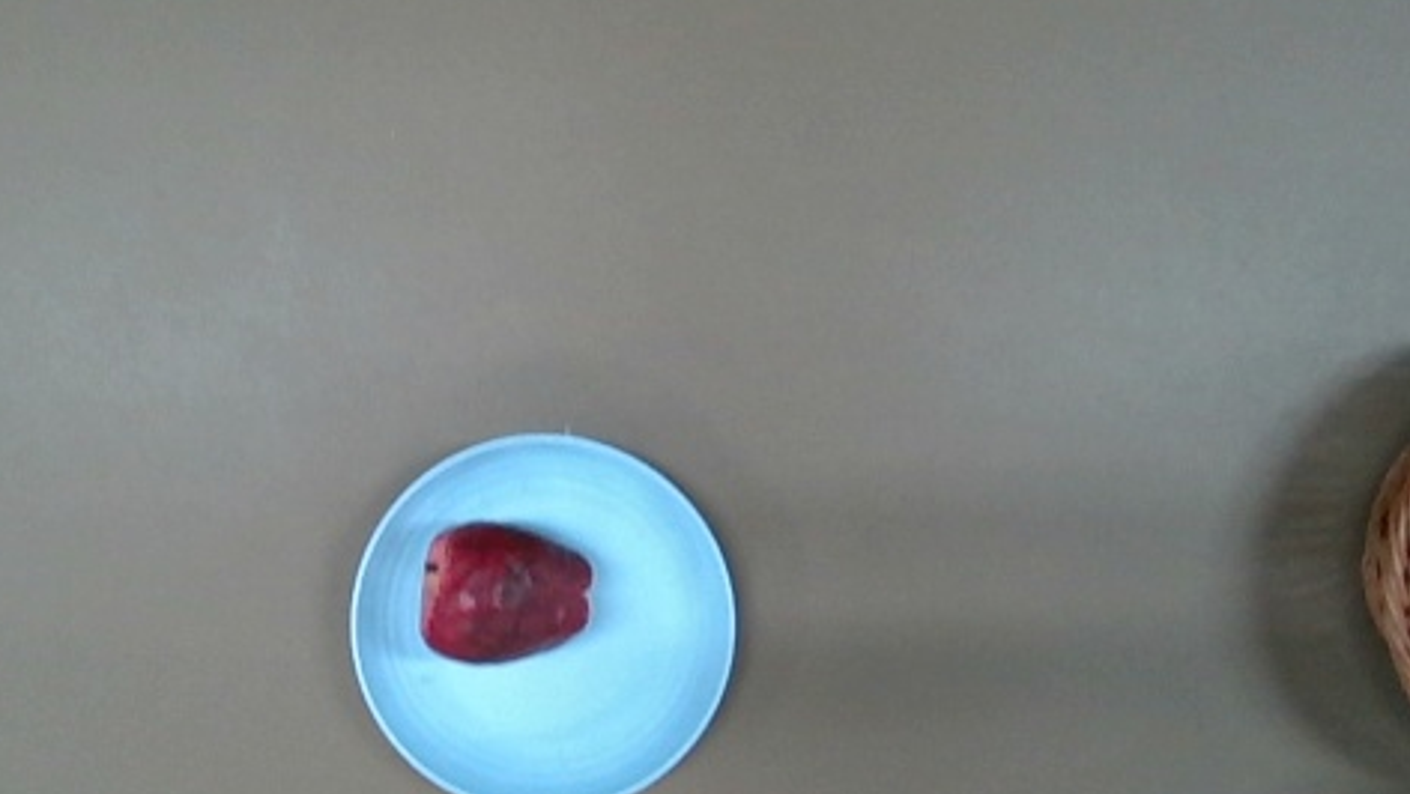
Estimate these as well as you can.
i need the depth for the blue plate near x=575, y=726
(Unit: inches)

24.3 in

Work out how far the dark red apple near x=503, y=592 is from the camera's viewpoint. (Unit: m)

0.558 m

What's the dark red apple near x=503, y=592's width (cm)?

8.1 cm

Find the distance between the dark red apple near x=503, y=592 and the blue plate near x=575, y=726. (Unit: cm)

10.3 cm

